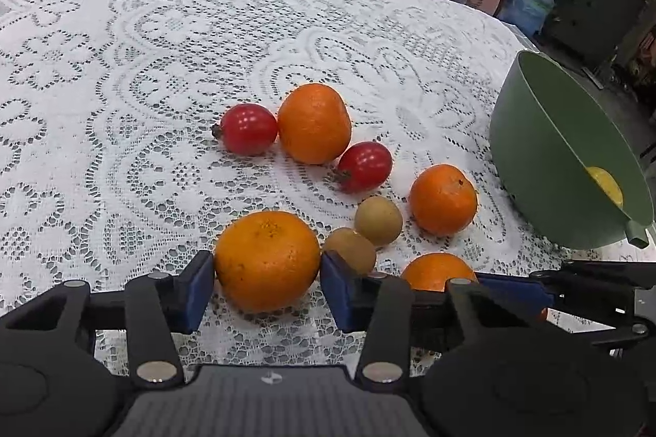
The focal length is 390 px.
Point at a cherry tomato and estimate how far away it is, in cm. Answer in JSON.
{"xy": [247, 130], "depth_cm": 21.0}
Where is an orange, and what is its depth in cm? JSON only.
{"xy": [267, 255], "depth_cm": 14.3}
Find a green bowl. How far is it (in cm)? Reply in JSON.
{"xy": [551, 130], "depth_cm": 21.1}
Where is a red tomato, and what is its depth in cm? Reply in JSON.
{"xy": [365, 165], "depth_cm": 21.8}
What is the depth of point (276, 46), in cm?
31.0
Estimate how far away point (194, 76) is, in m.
0.26
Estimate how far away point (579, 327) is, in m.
0.21
